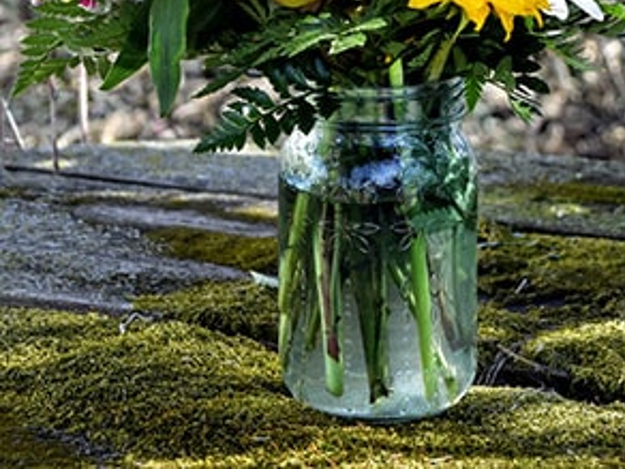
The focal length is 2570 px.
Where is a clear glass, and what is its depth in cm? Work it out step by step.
Pixel: (382, 255)
Edge pixels: (369, 418), (394, 88)
Apparent size = √((394 - 369)² + (418 - 88)²) = 331 px
True size ≈ 16.7 cm
Distance from the camera = focal length · true size / apparent size = 2570 · 16.7 / 331 = 129.7 cm
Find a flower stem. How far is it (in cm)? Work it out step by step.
Pixel: (330, 294)
Edge pixels: (326, 204), (334, 395)
Apparent size = √((334 - 326)² + (395 - 204)²) = 191 px
True size ≈ 9.6 cm
Distance from the camera = focal length · true size / apparent size = 2570 · 9.6 / 191 = 129.2 cm
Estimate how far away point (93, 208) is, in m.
1.688
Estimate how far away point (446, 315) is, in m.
1.308
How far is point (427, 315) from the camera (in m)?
1.292
